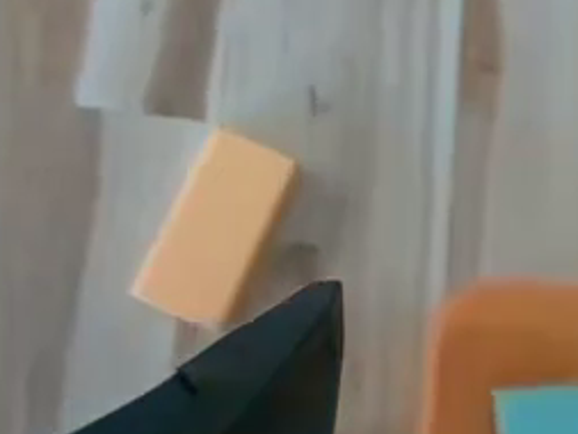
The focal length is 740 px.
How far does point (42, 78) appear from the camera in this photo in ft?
0.90

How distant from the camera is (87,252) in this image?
10.43 inches

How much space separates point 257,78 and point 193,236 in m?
0.06

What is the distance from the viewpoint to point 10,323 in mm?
262

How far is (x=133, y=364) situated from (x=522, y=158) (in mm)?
151

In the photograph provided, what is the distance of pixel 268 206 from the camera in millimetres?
249

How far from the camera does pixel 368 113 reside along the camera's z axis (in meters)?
0.27

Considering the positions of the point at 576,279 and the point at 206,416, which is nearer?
the point at 206,416

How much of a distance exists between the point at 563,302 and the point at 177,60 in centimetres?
16.2

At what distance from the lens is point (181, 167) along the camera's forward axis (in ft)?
0.88

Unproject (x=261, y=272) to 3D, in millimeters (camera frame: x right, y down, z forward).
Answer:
(-8, 19, 260)

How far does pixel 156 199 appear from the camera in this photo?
0.874ft

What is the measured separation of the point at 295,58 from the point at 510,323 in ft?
0.40

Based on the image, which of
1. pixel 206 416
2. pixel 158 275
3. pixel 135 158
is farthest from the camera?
pixel 135 158

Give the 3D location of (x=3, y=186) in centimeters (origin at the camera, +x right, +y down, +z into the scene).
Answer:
(-9.3, -1.1, 27.0)

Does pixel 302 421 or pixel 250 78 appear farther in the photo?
pixel 250 78

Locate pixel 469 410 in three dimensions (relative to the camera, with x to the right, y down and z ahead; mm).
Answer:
(62, 66, 248)

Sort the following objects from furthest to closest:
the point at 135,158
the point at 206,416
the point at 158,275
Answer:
the point at 135,158 → the point at 158,275 → the point at 206,416

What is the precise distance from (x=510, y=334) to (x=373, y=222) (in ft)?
0.20

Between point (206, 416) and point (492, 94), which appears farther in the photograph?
point (492, 94)

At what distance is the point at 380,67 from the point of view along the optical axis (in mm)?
270

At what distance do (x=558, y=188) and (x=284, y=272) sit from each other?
0.10 metres

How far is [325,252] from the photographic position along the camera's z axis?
26.0 cm
